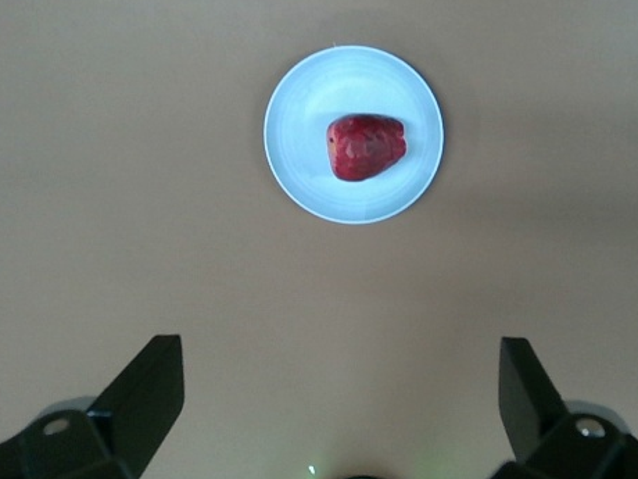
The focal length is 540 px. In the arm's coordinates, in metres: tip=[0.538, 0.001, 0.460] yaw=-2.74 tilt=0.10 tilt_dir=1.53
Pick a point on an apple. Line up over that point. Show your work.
Apple: at (365, 142)
Going straight down, the gripper lands at: (381, 157)
Offset right in the picture: about -0.014 m
Offset up in the picture: about 0.017 m
Picture right, in the arm's axes = (cos(yaw), sin(yaw)) = (cos(-2.74), sin(-2.74)) = (-0.920, -0.391)
Picture up, in the arm's axes = (-sin(yaw), cos(yaw)) = (0.391, -0.920)
Move = offset right * picture right + offset up * picture up = -0.014 * (-0.920, -0.391) + 0.017 * (0.391, -0.920) = (0.020, -0.010) m
New position = tip + move = (0.538, 0.001) + (0.020, -0.010) = (0.558, -0.009) m
Distance to move = sqrt(0.020^2 + (-0.010)^2) = 0.022 m
Lined up to begin with (within 0.02 m)? 0.022 >= 0.02, so no
